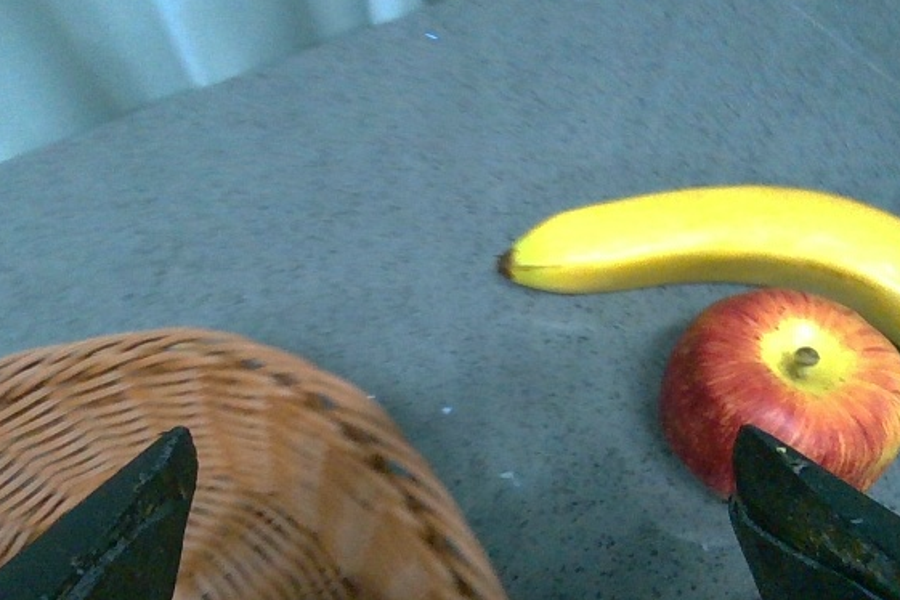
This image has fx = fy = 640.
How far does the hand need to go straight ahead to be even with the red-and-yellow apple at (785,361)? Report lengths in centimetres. About 7.7 centimetres
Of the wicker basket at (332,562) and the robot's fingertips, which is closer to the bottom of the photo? The wicker basket at (332,562)
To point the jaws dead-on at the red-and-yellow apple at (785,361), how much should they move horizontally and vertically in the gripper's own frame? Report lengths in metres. Right: 0.107 metres / down: 0.040 metres
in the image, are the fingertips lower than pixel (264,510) No
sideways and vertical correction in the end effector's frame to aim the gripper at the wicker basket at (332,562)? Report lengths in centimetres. Left: 3.0 centimetres / down: 11.8 centimetres
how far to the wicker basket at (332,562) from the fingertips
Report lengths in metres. About 0.140 metres
